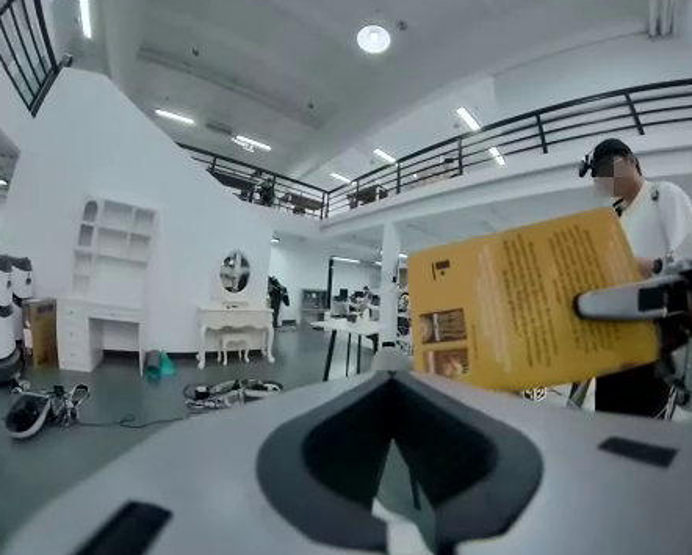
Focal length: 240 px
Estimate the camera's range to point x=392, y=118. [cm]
439.5 cm, roughly.

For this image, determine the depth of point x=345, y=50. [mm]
I'd estimate 3700 mm.

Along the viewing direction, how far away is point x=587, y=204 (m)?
Looks like 2.060 m.

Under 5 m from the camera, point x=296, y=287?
Nope

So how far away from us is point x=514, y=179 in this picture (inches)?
About 90.8 in from the camera.

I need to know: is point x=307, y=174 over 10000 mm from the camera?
Nope

